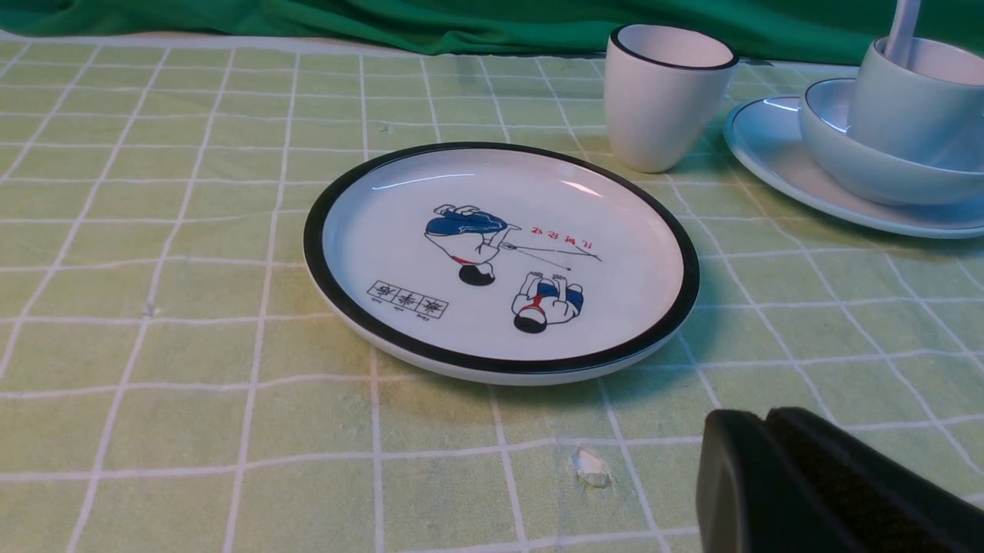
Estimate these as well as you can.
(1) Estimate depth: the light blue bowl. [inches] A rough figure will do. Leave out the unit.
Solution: 16
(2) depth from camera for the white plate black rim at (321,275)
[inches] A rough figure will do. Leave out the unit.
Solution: 12
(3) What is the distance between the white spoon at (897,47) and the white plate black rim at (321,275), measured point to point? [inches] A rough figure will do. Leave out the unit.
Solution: 14
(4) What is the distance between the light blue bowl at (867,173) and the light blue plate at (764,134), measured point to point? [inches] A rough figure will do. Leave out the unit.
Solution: 4
